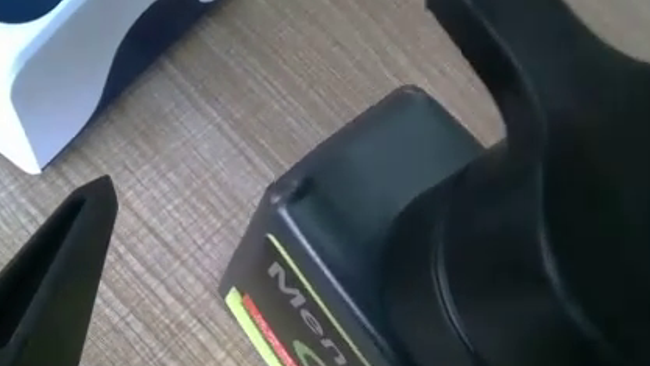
### What's the z-distance of pixel column 92, row 94 from the camera?
(A) 0.141 meters
(B) 0.593 meters
(C) 1.214 meters
(D) 0.290 meters
A

### is pixel column 22, row 273 more distant from the lens than pixel column 53, row 201
(A) Yes
(B) No
B

### From the camera's point of view, is pixel column 345, row 11 more than 0.51 meters away?
(A) Yes
(B) No
B

### Length of the straight line joining pixel column 206, row 140 and pixel column 345, row 11?
(A) 0.040 meters
(B) 0.079 meters
(C) 0.157 meters
(D) 0.020 meters
B

### the camera and pixel column 64, row 69 less than 0.21 meters apart?
(A) No
(B) Yes
B

### farther from camera: pixel column 206, row 140 or pixel column 108, row 301?
(A) pixel column 108, row 301
(B) pixel column 206, row 140
B

